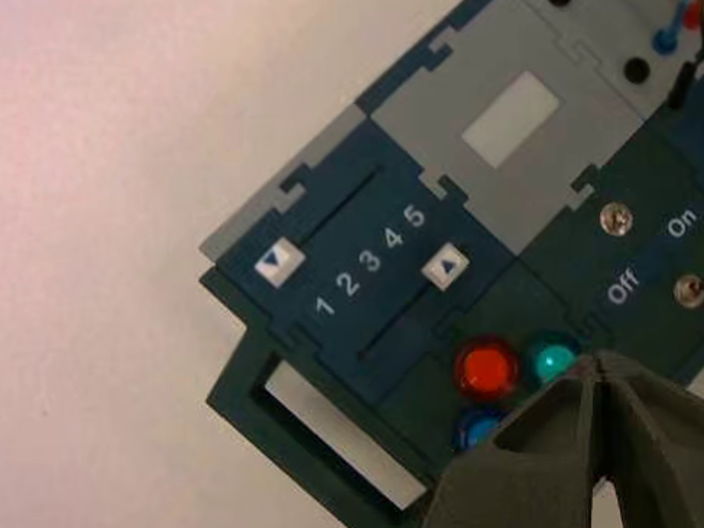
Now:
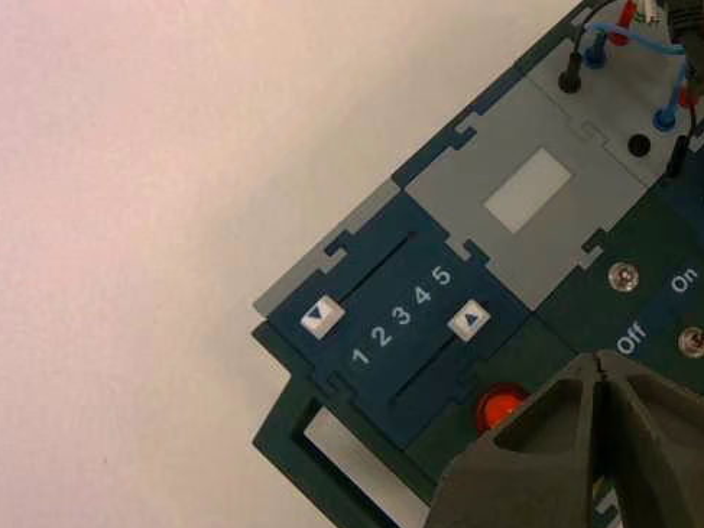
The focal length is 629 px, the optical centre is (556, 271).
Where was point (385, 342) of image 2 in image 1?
[352, 290]
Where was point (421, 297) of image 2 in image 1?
[392, 240]
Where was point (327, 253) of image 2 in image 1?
[283, 190]
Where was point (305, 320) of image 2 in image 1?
[260, 265]
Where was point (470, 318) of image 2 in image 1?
[447, 265]
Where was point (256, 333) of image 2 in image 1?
[205, 280]
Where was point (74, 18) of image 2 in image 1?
out of view
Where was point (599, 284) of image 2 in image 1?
[589, 227]
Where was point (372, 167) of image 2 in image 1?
[333, 88]
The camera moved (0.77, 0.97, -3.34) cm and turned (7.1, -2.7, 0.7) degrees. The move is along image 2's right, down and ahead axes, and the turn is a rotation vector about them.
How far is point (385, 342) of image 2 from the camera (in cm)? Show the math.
Same point in image 1: (352, 290)
Lens distortion: small
Corrected for the turn = (352, 290) rotated by (-7.1, 2.7, -0.7) degrees = (383, 370)
Shift in y = 370 - 342 = 28 px
Pixels from centre = 370 - 271 = 99 px
Depth = (focal length * move down - pixels from centre * move ahead) / shift = (629 * 0.97 - 99 * (-3.34)) / 28 = (610.13 - (-330.66)) / 28 = 940.79 / 28 = 33.6 cm
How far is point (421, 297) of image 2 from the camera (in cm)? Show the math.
Same point in image 1: (392, 240)
Lens distortion: small
Corrected for the turn = (392, 240) rotated by (-7.1, 2.7, -0.7) degrees = (423, 320)
Shift in y = 320 - 297 = 23 px
Pixels from centre = 320 - 271 = 49 px
Depth = (focal length * move down - pixels from centre * move ahead) / shift = (629 * 0.97 - 49 * (-3.34)) / 23 = (610.13 - (-163.66)) / 23 = 773.79 / 23 = 33.6 cm
